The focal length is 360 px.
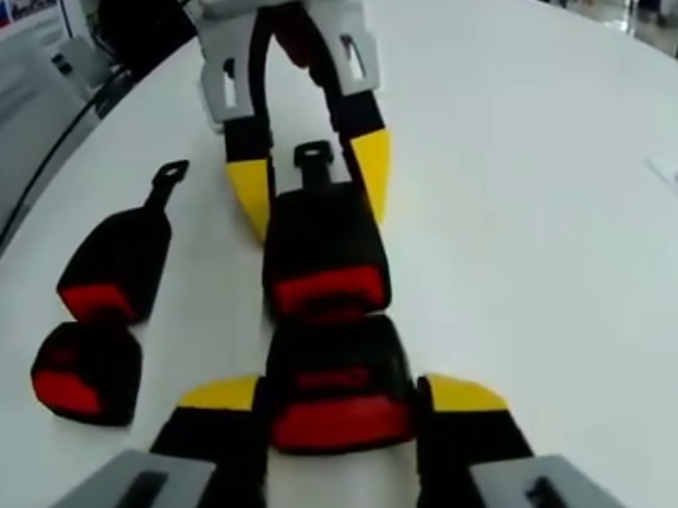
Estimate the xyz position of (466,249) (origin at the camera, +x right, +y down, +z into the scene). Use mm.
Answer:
(66, -1, 175)

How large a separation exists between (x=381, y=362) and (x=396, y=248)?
0.264ft

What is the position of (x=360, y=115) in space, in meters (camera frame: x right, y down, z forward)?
(0.011, -0.070, 0.170)

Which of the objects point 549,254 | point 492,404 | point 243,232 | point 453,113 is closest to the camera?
point 492,404

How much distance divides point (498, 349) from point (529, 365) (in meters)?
0.02

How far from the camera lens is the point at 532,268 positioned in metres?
0.16

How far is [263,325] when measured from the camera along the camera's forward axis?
0.514 ft

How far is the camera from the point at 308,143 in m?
0.25

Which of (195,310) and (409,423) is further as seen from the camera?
(195,310)

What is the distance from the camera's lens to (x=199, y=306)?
16.6 cm

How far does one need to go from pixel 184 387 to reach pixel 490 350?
0.13 meters

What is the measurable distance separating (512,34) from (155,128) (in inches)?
23.12

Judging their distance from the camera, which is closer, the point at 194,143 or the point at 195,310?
the point at 195,310

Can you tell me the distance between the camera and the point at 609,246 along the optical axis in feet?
0.53

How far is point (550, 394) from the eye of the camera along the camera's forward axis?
0.384 feet

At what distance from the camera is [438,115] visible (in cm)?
27.8

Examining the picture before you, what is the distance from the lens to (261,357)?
0.14 meters

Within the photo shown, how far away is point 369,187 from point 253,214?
6.1 cm

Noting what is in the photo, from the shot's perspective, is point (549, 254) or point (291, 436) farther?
point (549, 254)

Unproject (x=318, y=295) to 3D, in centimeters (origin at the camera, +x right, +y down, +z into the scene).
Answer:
(-0.8, 1.6, 13.7)

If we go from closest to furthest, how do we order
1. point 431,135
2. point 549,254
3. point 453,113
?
point 549,254
point 431,135
point 453,113

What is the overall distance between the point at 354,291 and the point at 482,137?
185 millimetres

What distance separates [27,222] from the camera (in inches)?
9.49
